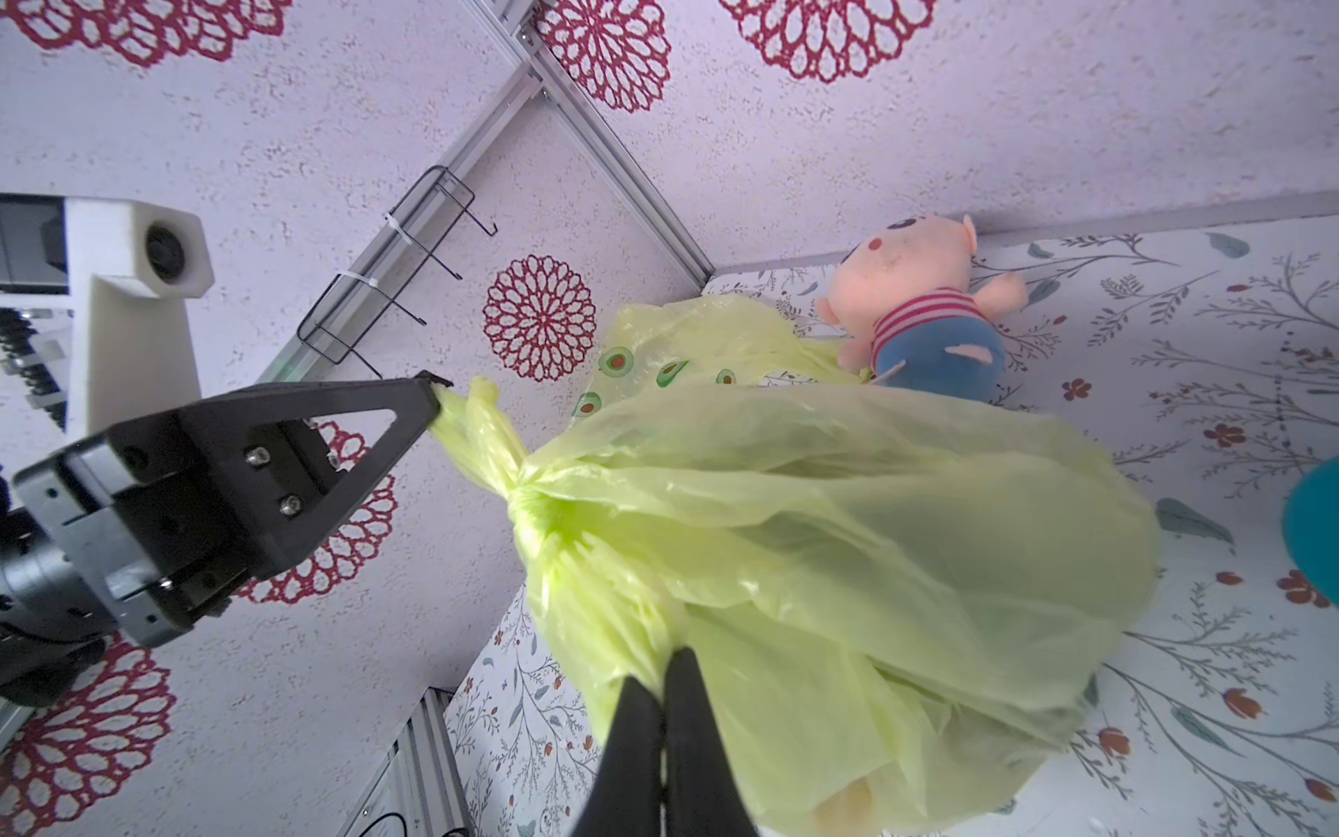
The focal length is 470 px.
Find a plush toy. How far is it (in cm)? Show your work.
Location: (909, 312)
Edges: (837, 270), (992, 323)
Span in the image = sqrt((992 - 837)^2 + (323 - 270)^2) = 164 px
Actual span ≈ 12.7 cm
Depth = focal length * actual span / span in the image = 470 * 12.7 / 164 = 36.4 cm
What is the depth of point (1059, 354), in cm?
35.1
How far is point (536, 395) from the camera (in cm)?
70.5
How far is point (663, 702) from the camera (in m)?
0.079
